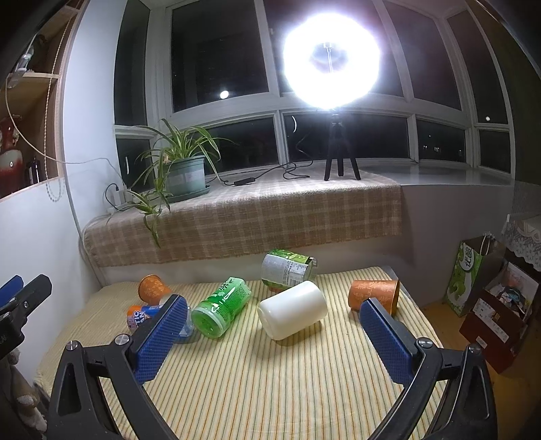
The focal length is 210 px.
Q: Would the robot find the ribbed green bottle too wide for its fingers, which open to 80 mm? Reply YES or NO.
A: NO
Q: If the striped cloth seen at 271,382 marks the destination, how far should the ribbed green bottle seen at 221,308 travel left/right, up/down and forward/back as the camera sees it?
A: 82 mm to the right, 83 mm down, 89 mm back
